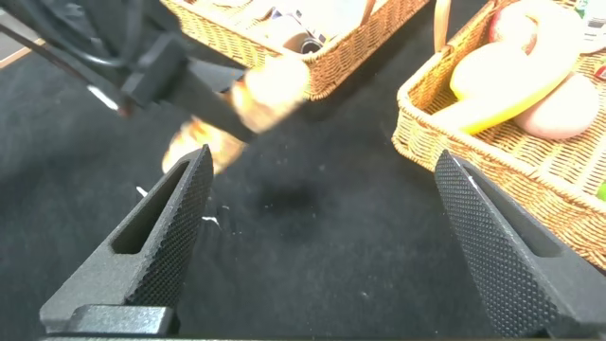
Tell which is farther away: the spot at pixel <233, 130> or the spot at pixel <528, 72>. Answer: The spot at pixel <528, 72>.
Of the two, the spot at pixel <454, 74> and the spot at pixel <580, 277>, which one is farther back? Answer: The spot at pixel <454, 74>.
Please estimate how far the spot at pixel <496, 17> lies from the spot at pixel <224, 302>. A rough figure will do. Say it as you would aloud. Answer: Forty-two centimetres.
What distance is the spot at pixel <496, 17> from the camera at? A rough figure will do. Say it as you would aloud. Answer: Thirty-five centimetres.
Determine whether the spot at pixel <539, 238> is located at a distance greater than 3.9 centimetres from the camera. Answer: Yes.
